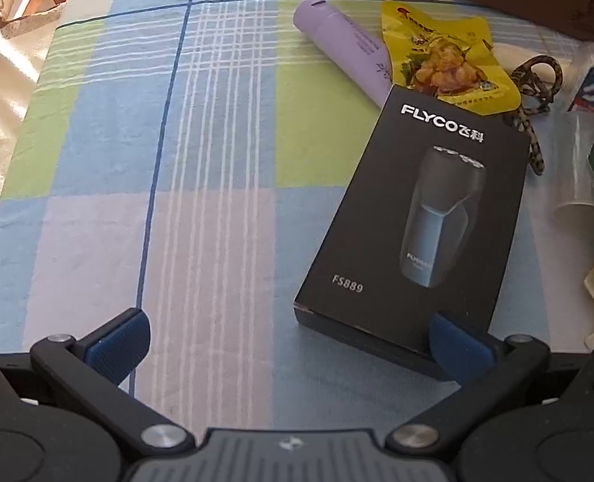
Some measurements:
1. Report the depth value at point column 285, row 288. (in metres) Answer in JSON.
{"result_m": 0.218}
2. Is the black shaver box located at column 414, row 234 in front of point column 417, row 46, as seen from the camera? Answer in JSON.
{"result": true}
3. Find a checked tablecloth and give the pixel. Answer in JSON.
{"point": [196, 129]}
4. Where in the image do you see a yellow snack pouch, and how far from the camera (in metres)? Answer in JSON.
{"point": [443, 60], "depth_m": 0.241}
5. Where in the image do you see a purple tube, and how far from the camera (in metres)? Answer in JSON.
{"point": [345, 43], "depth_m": 0.252}
